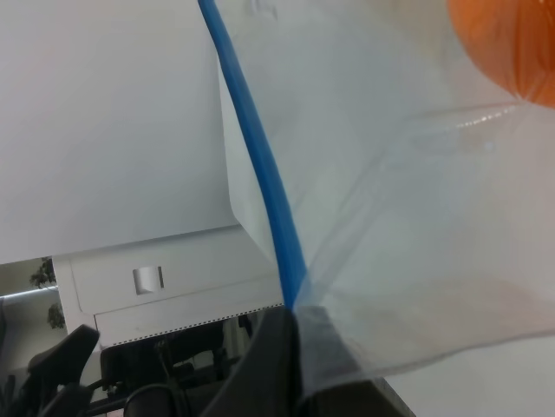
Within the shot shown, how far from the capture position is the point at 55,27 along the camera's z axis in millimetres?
649

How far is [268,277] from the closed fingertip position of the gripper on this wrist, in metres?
1.087

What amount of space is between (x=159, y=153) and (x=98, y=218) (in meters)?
0.132

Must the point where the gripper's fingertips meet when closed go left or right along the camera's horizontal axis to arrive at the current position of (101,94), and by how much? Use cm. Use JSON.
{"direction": "left", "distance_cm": 23.7}

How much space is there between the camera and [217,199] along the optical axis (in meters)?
0.840

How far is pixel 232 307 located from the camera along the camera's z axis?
3.961ft

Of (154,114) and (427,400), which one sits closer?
(427,400)

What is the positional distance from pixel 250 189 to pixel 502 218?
444mm

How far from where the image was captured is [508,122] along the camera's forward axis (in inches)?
10.27

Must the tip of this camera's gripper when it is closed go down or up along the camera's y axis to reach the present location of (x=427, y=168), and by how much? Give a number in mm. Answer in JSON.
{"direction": "up", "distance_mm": 55}

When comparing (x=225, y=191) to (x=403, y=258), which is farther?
(x=225, y=191)

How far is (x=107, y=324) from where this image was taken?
110.0cm

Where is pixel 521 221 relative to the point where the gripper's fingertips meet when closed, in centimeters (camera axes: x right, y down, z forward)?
(11.6, -2.4, 14.0)

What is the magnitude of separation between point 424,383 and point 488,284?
112 mm

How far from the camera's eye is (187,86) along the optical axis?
2.442ft

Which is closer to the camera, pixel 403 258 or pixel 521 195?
pixel 521 195

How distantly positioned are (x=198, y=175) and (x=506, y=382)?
593 millimetres

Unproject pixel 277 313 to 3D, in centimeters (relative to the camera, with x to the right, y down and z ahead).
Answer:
(0.0, 2.2, 11.1)

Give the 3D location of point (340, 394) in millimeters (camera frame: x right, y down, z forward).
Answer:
(9, 28, 82)

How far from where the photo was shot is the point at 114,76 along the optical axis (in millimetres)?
699

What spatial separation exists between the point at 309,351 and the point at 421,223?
0.834ft

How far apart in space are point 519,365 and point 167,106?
58.9cm

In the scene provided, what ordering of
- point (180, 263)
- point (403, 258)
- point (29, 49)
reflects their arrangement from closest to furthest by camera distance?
point (403, 258) → point (29, 49) → point (180, 263)

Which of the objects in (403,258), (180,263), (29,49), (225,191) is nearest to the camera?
(403,258)

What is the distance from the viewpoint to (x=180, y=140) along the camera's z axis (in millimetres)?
773

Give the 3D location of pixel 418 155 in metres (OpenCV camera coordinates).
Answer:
(0.088, -0.034, 0.335)

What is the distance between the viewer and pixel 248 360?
0.301ft
